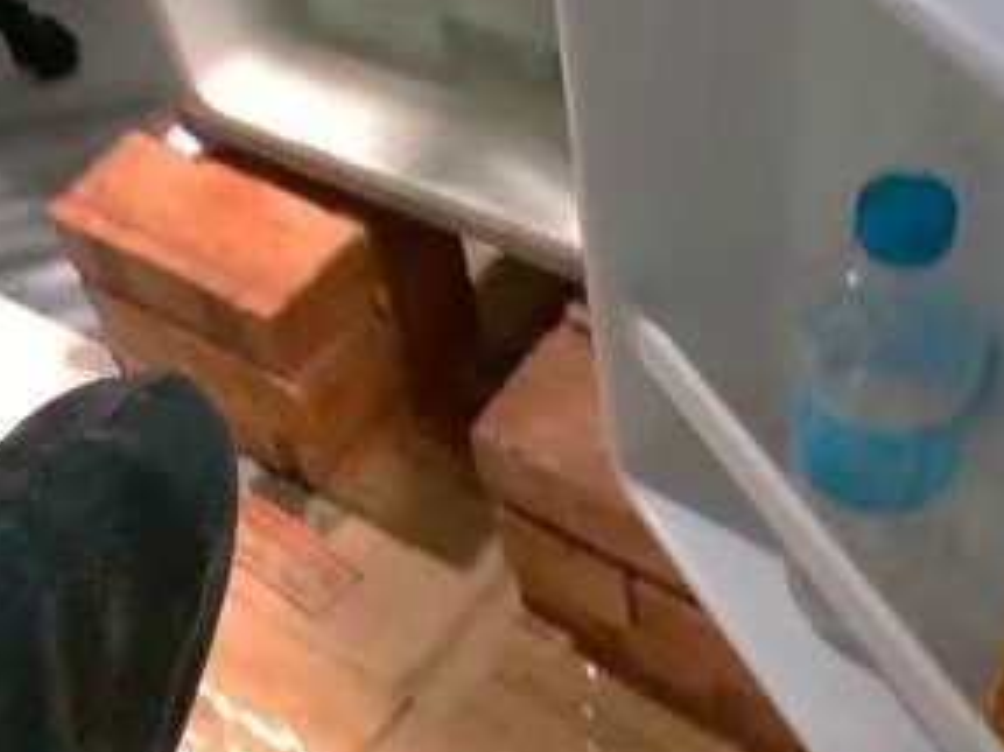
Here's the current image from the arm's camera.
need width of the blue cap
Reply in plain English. It's about 2.7cm across.
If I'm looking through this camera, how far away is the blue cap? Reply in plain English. About 38.3cm from the camera.
